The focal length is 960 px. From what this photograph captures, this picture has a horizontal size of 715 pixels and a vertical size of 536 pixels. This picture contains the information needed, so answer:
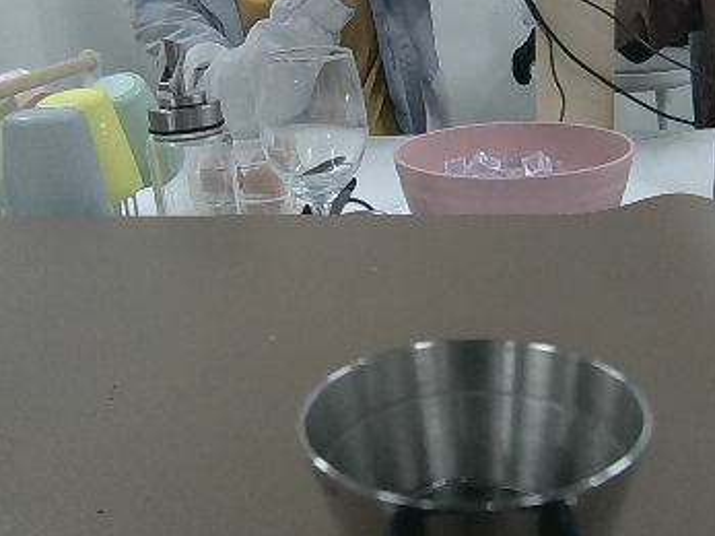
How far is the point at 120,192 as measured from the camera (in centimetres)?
78.0

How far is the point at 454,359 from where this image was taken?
15.2cm

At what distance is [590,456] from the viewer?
14.4 centimetres

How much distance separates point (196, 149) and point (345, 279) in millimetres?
214

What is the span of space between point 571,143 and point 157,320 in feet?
1.568

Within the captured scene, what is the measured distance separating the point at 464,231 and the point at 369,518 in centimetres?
45.3

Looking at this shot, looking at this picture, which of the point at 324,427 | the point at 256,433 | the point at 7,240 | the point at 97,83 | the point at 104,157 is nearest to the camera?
the point at 324,427

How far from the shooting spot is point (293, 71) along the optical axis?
64.9 centimetres

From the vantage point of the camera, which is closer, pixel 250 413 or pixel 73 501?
pixel 73 501

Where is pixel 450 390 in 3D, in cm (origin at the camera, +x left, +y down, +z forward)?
(-1.5, 1.9, 15.2)

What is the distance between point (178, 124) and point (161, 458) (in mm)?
357

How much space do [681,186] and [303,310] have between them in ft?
2.089

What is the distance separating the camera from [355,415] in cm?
14.6

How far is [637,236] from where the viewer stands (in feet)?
1.729

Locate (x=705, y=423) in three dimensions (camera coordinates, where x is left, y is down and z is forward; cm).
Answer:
(-12.6, 5.6, 34.1)

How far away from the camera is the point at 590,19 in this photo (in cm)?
109.5

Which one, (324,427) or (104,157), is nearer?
(324,427)

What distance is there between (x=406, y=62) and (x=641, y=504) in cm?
109.3

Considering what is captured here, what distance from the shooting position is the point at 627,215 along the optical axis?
563 mm

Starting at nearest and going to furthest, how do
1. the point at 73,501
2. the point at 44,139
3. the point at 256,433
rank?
the point at 73,501
the point at 256,433
the point at 44,139

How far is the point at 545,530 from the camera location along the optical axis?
11.2 centimetres

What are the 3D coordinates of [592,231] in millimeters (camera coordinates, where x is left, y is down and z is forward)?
(-135, -21, 542)

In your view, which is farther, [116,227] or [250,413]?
[116,227]
